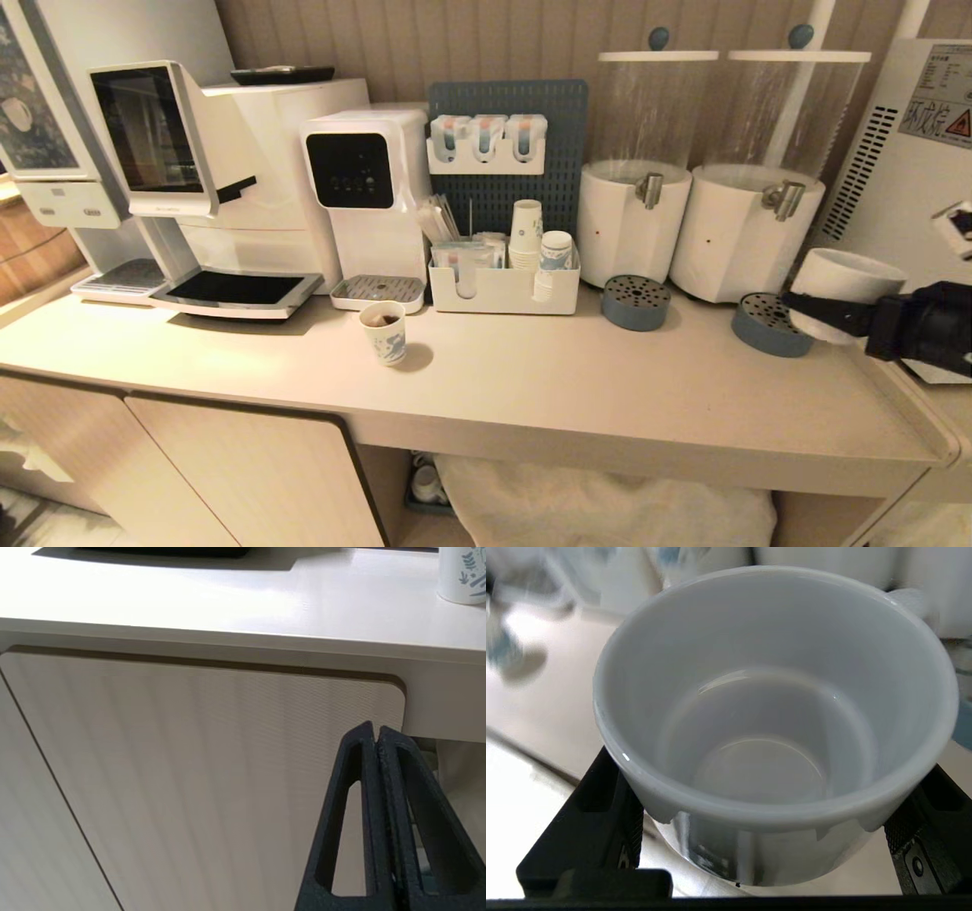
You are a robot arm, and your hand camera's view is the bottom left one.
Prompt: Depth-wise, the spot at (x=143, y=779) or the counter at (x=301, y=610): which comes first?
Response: The counter at (x=301, y=610) is nearer.

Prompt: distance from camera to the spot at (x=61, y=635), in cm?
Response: The spot at (x=61, y=635) sits about 51.8 cm away.

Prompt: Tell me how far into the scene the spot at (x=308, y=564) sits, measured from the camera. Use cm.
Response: About 56.8 cm.

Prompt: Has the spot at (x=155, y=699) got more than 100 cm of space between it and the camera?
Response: No

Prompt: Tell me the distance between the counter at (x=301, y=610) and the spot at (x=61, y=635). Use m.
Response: It's about 0.225 m.

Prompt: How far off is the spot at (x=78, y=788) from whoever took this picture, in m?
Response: Approximately 0.652 m.

